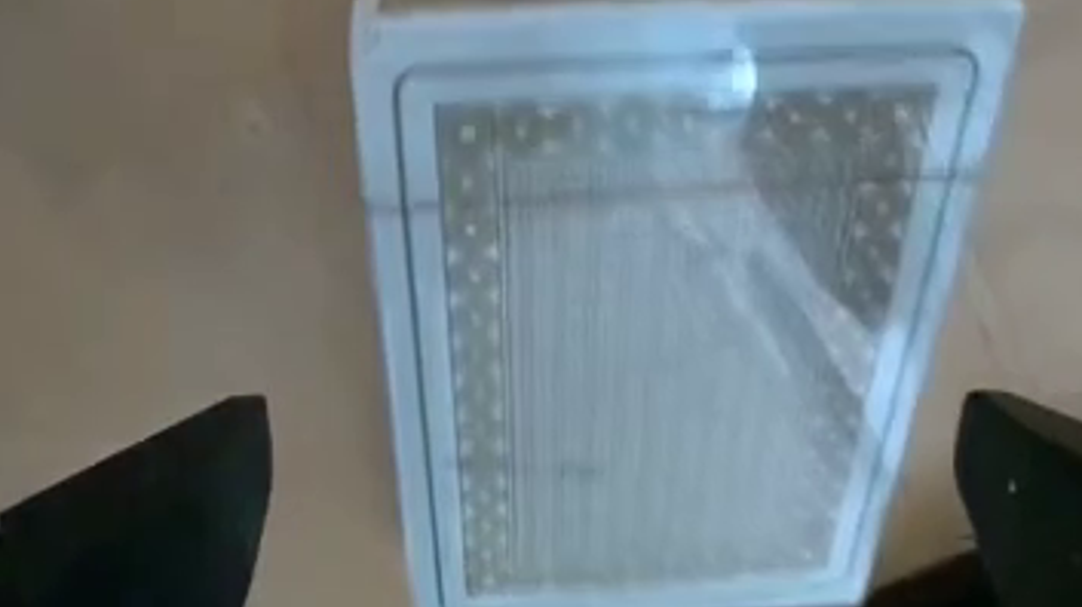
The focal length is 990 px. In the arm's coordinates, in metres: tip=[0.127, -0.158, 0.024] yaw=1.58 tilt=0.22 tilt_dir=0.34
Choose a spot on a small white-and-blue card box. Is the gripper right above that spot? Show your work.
Small white-and-blue card box: at (681, 289)
Where the gripper would land: (592, 346)
Error right in the image ≈ 0.011 m
Error up in the image ≈ 0.008 m
Image right, in the arm's axes = (cos(yaw), sin(yaw)) = (cos(1.58), sin(1.58)) = (-0.009, 1.000)
Image up, in the arm's axes = (-sin(yaw), cos(yaw)) = (-1.000, -0.009)
Move = error right × image right + error up × image up = 0.011 × (-0.009, 1.000) + 0.008 × (-1.000, -0.009) = (-0.008, 0.011) m
Target = tip + move = (0.127, -0.158) + (-0.008, 0.011) = (0.119, -0.147) m
Distance to move = √((-0.008)² + 0.011²) = 0.014 m
Lined up (within 0.02 m)? 0.014 < 0.02, so yes
